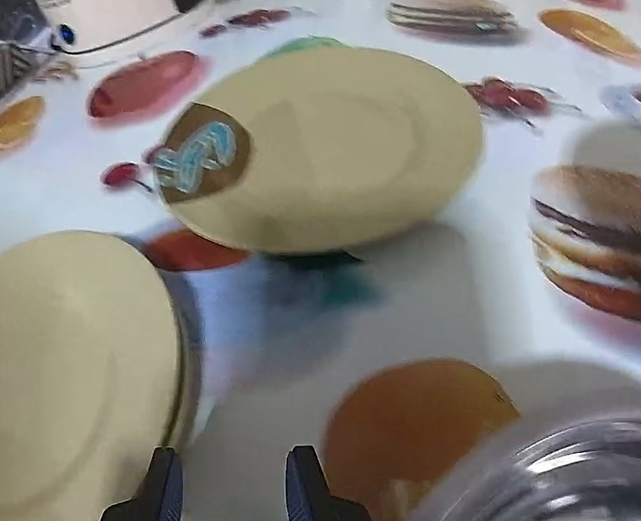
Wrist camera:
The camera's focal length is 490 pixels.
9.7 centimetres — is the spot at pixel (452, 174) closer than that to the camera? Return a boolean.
False
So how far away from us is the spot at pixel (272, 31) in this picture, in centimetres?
About 32.8 centimetres
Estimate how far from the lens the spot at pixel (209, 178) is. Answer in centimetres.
About 21.3 centimetres
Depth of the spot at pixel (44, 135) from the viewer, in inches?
About 11.8 inches
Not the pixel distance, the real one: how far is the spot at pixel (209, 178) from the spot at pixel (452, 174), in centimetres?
About 10.5 centimetres
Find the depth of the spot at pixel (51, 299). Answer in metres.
About 0.177 metres
